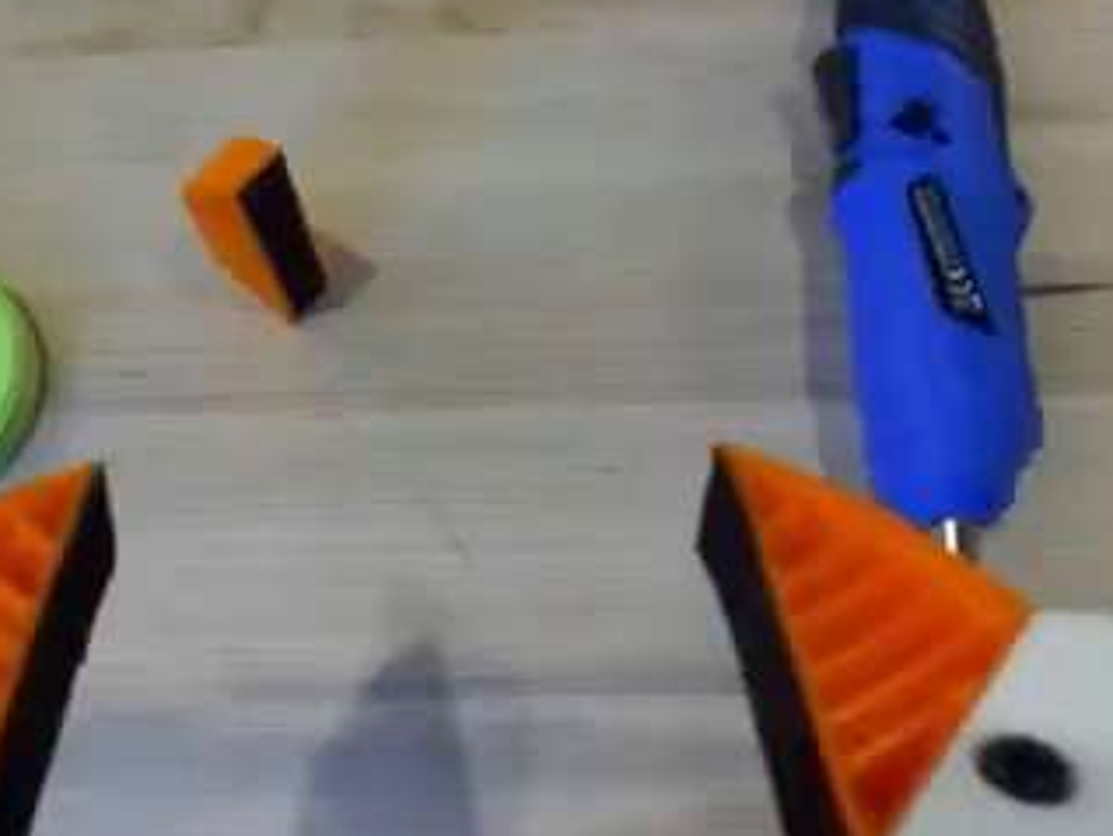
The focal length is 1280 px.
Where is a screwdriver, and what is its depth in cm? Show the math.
Location: (925, 194)
Edge pixels: (837, 235), (1031, 210)
Span in the image = sqrt((1031 - 837)^2 + (235 - 210)^2) = 196 px
True span ≈ 5.5 cm
Depth = focal length * true span / span in the image = 1280 * 5.5 / 196 = 35.9 cm
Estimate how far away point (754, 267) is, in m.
0.41
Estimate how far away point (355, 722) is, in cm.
37.7
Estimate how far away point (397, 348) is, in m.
0.41
